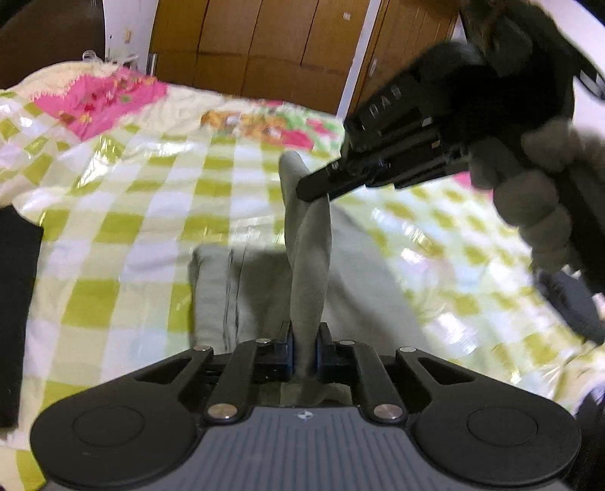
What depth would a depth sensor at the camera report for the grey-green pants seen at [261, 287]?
Around 0.254 metres.
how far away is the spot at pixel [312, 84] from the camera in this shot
Around 2.006 metres.
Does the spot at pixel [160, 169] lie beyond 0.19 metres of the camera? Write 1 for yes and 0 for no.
1
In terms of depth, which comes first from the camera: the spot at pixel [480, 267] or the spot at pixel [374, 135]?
The spot at pixel [374, 135].
